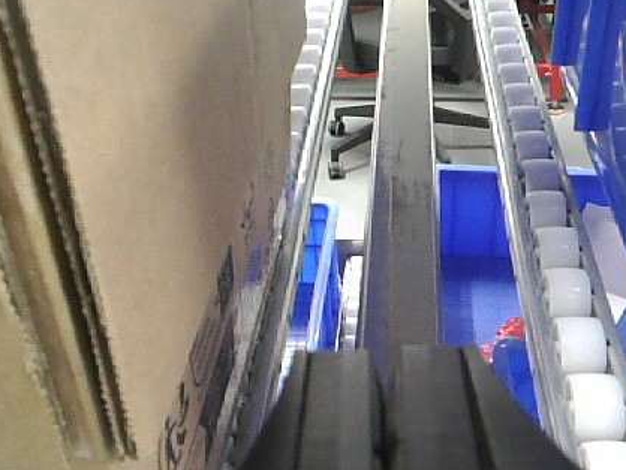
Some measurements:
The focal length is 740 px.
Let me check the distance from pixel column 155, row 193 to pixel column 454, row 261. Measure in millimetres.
I get 1076 mm.
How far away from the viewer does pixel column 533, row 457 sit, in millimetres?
Maybe 80 mm.
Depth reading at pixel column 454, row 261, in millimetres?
Around 1232 mm.
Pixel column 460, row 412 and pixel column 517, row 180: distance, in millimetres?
About 406 mm, straight-line.
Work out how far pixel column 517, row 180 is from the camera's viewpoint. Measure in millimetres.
Maybe 477 mm.
